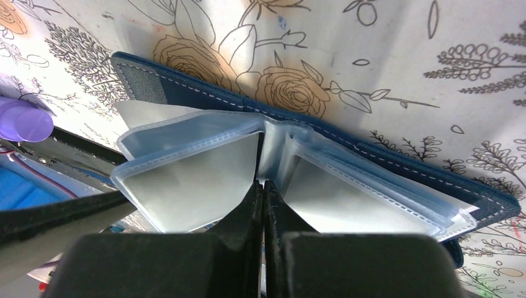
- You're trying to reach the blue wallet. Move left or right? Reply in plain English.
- Going by the photo, left.
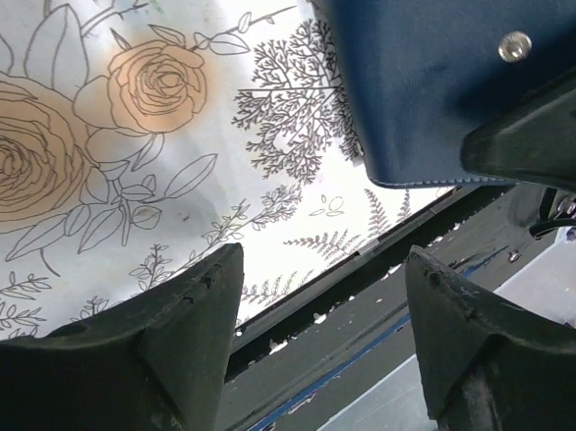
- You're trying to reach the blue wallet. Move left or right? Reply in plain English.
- Going by the photo, right.
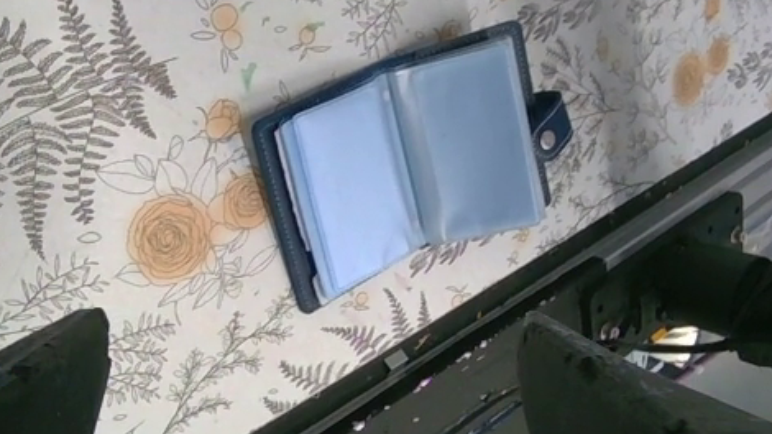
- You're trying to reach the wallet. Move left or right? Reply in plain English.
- Going by the photo, right.
